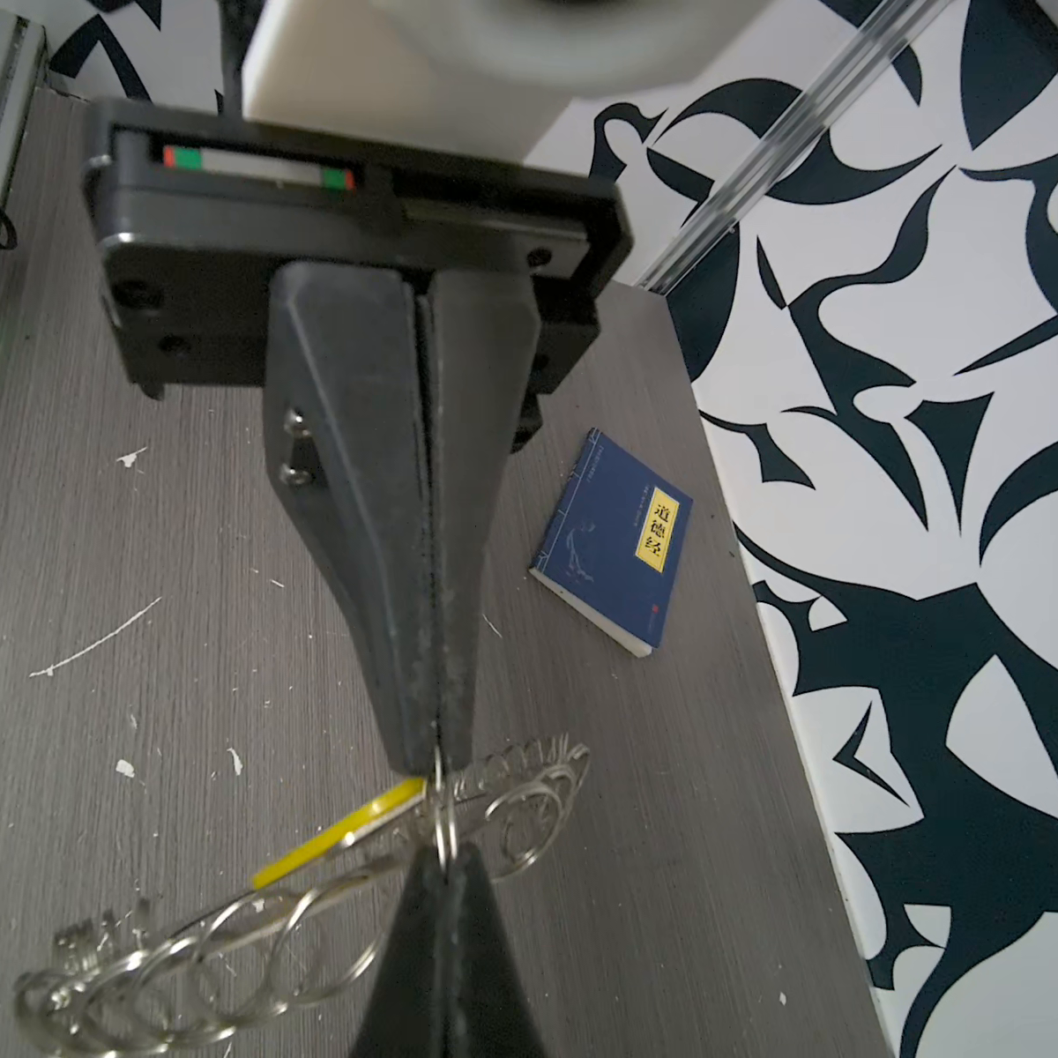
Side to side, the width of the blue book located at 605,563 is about 5 inches.
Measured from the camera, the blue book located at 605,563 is 21 inches away.
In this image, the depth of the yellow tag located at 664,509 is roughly 24 inches.
